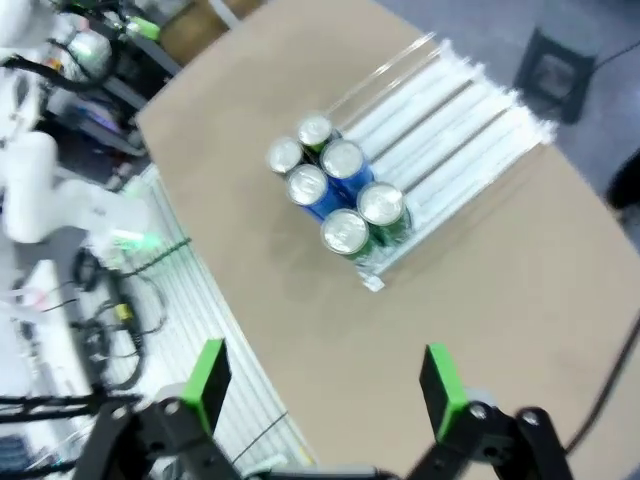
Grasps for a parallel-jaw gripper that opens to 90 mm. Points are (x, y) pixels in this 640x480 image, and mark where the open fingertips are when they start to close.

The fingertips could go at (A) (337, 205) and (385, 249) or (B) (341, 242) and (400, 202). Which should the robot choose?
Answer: A

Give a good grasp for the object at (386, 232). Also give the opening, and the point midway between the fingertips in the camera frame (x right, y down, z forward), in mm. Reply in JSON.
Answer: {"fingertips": [[329, 262], [347, 204]], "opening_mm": 76, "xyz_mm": [23, -19, 440]}

